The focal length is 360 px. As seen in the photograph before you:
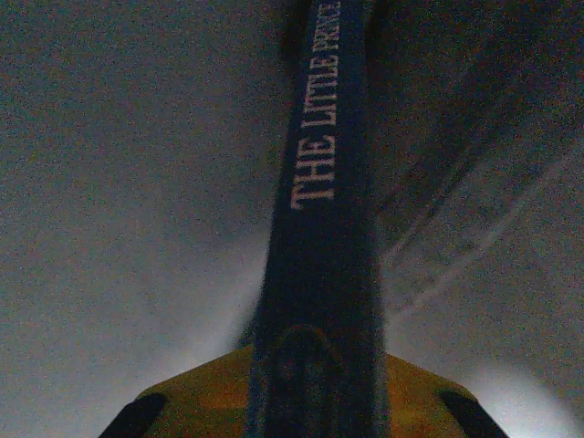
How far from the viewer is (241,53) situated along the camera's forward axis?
0.506 ft

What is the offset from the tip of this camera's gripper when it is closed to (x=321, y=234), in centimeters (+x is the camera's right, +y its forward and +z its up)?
(0.3, -3.5, 3.2)

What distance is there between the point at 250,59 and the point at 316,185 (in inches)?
4.55

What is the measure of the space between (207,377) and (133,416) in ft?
0.051

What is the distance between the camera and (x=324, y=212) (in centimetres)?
6.1

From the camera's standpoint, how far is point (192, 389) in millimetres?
65

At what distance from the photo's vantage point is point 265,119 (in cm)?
17.4

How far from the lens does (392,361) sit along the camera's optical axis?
0.243ft

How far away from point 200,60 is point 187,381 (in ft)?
0.419

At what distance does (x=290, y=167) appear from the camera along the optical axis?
68mm

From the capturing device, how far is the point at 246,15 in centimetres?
14.7

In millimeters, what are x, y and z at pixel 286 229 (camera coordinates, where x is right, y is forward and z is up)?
(-1, 60, -1)

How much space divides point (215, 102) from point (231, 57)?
0.80 inches

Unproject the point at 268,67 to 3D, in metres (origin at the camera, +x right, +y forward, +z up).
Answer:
(-0.010, 0.163, 0.070)

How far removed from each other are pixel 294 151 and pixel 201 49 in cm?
10.2

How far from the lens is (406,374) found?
0.069 meters

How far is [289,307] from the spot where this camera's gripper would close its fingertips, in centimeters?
4.7

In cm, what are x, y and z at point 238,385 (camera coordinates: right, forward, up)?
(-1.0, 6.9, -3.1)

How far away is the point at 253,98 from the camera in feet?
0.548

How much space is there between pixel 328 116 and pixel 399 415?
0.188 feet
